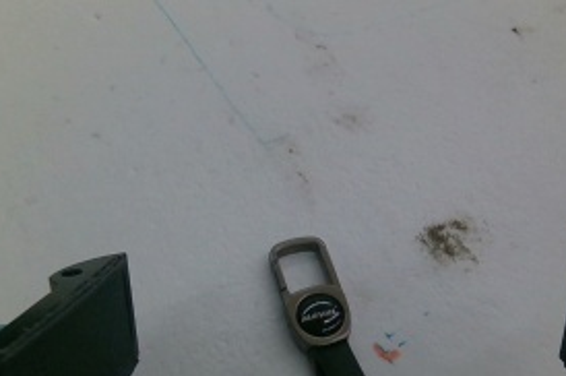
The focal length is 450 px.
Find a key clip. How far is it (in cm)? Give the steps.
Position in the image: (317, 315)
Endpoints: (284, 300), (337, 283)
Size in the image = √((337 − 284)² + (300 − 283)²) = 56 px
True size ≈ 1.9 cm
Depth = focal length × true size ÷ size in the image = 450 × 1.9 ÷ 56 = 15.3 cm
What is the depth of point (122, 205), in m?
0.175
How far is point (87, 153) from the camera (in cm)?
18.7
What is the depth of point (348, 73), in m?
0.225
